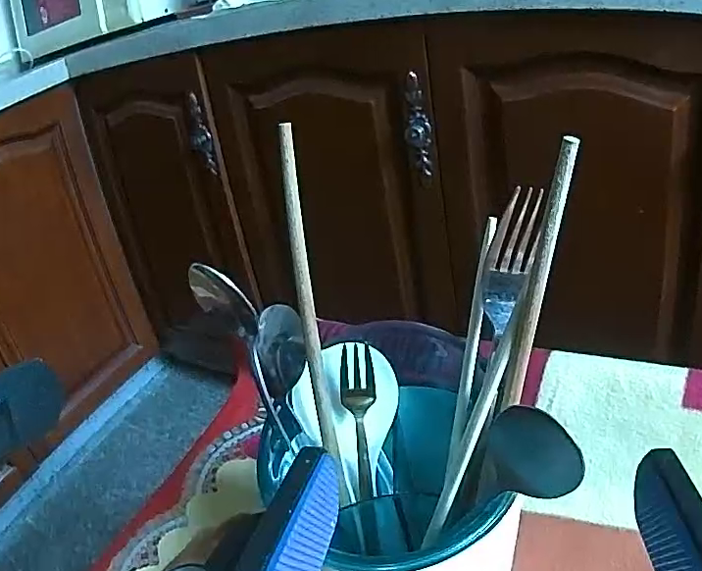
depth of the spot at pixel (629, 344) It's about 79.3 centimeters away.
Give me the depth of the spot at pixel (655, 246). I'd estimate 70.0 centimeters.
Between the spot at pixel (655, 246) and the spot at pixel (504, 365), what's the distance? About 58.7 centimeters, straight-line.
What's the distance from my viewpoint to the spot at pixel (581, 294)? Depth: 79.2 centimeters.
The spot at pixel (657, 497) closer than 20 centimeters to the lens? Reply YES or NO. YES.
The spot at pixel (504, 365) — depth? Somewhere near 22.0 centimeters.
